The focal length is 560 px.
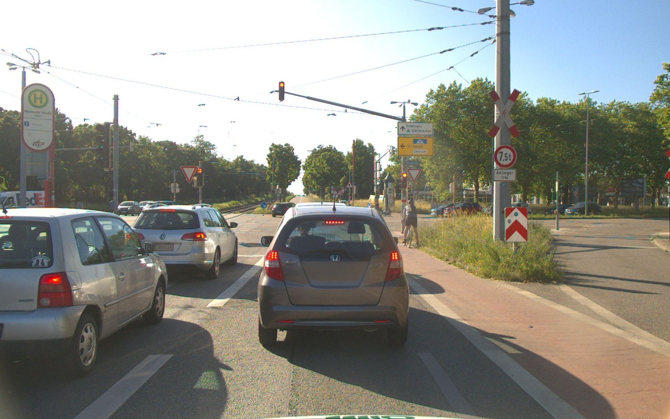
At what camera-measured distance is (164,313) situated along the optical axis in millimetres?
7458

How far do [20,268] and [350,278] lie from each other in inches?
119

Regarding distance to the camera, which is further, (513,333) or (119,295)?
(513,333)

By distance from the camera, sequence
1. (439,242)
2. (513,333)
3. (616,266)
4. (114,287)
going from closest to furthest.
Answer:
(114,287) < (513,333) < (616,266) < (439,242)

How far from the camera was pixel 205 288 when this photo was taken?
1042 cm

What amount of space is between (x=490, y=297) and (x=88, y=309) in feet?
22.5

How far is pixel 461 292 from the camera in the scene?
34.0 ft

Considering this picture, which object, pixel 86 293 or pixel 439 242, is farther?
pixel 439 242

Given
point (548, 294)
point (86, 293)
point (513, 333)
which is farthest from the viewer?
point (548, 294)

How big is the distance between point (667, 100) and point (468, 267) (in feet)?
144

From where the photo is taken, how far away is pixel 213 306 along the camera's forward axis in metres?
8.55

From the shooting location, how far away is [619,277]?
42.0 feet

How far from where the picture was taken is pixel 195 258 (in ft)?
35.8

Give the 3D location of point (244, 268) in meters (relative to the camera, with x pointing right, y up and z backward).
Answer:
(-2.35, -1.45, -13.75)

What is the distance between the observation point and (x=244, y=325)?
7.07 metres

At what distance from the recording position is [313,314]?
19.0 ft

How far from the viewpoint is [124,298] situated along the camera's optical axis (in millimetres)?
5840

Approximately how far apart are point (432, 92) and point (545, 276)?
222 ft

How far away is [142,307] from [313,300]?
217 centimetres

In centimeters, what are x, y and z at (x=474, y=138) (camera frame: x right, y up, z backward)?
(1798, 867, -7588)

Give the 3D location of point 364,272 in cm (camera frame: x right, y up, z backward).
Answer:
(24, -64, -568)

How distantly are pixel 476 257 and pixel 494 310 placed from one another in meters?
5.83

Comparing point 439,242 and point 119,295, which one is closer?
point 119,295
